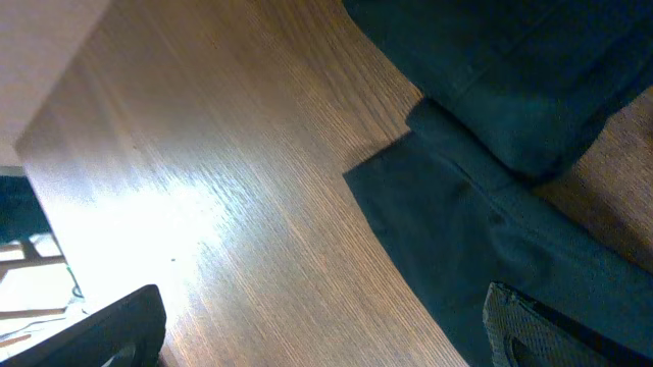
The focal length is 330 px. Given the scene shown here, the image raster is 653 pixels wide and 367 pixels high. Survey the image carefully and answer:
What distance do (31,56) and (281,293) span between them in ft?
1.34

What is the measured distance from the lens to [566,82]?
0.15 meters

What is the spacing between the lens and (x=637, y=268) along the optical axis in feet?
0.65

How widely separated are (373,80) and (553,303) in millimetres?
204

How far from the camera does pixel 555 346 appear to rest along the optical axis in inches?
2.64

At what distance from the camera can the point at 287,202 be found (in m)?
0.29

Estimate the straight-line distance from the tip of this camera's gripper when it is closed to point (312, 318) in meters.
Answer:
0.20

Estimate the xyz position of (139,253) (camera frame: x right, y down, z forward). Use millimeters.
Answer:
(-207, 76, 362)

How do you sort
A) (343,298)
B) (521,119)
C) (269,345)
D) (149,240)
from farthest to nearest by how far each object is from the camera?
(149,240) → (269,345) → (343,298) → (521,119)

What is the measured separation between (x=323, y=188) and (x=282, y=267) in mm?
81

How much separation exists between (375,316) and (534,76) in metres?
0.20

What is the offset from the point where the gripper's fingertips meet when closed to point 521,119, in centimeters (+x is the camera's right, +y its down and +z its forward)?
(10.0, -6.6, 7.2)

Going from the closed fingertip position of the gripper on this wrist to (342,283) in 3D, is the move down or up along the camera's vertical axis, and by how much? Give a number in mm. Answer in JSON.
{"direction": "down", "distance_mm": 48}

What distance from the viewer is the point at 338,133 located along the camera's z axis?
0.911 feet

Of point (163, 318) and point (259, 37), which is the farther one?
point (259, 37)

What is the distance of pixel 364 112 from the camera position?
27.0cm

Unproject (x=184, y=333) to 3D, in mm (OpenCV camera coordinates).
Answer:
(-146, 152, 335)

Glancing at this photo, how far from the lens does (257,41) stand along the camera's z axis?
1.021 ft

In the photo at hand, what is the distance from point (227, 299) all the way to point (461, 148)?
249 millimetres

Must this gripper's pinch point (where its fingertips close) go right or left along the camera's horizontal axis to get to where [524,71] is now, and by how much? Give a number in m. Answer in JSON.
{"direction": "right", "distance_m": 0.097}

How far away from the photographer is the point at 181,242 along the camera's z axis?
339 millimetres

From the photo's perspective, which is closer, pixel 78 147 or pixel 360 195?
pixel 360 195

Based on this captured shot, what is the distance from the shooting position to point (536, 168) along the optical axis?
0.594ft

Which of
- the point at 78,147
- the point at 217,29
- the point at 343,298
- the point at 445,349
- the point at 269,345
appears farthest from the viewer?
the point at 78,147

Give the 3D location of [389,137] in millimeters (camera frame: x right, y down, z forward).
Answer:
(49, -37, 261)

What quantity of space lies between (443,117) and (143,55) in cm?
33.9

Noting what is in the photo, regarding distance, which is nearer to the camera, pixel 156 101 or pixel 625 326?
pixel 625 326
